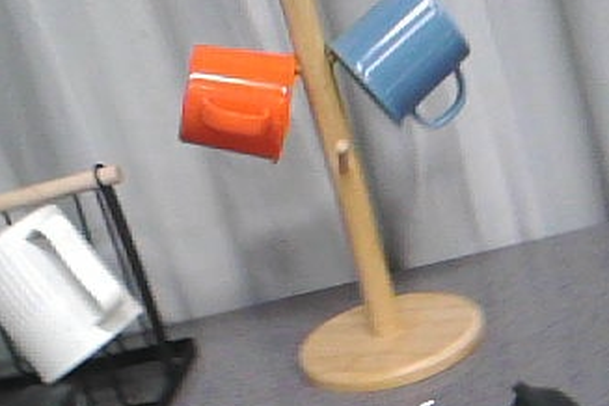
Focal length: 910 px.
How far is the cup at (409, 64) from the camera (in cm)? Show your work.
Real span ≈ 6.9 cm
Endpoints: (373, 97), (455, 24)
Span in pixels = √((455 - 373)² + (97 - 24)²) = 110 px
Depth = focal length · real span / span in pixels = 910 · 6.9 / 110 = 57.1 cm
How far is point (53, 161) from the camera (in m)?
0.821
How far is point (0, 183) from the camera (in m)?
0.859
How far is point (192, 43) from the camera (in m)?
0.777
